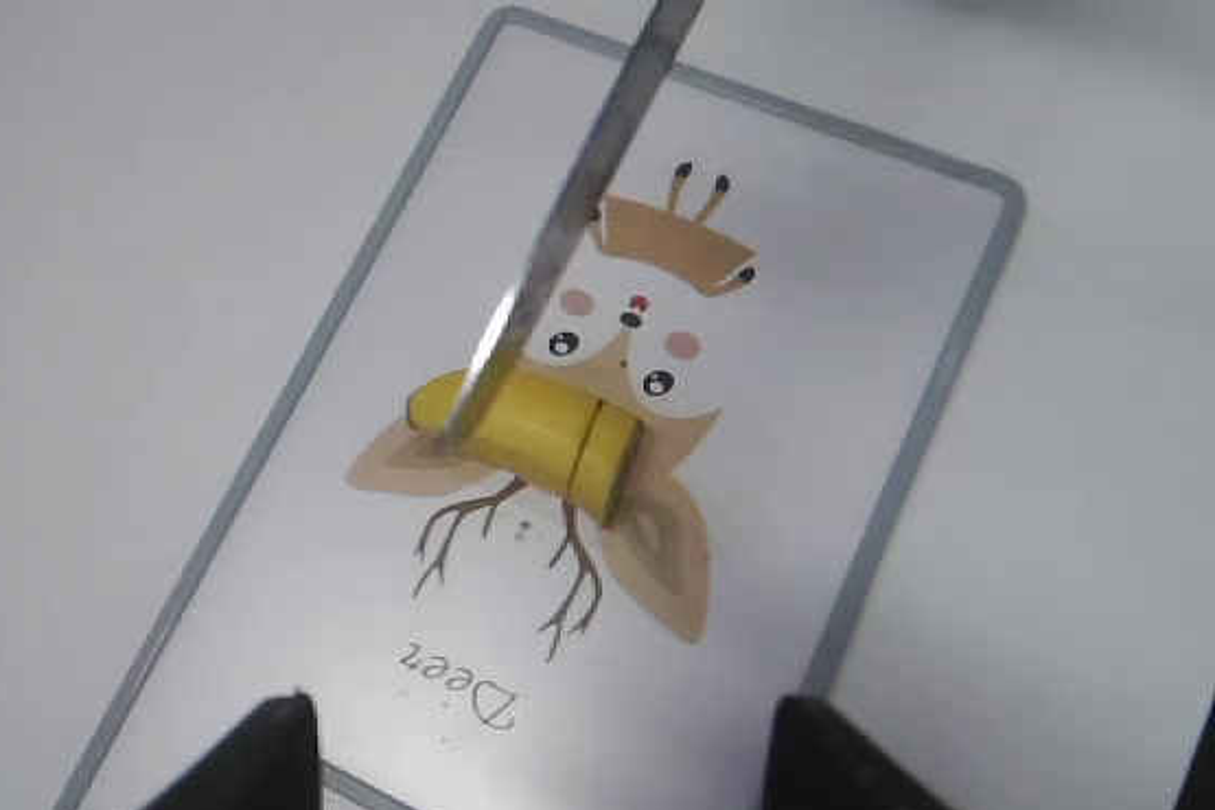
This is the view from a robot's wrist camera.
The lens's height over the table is 0.377 m.
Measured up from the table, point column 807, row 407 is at 0.000 m.
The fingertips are 0.253 m off the table.
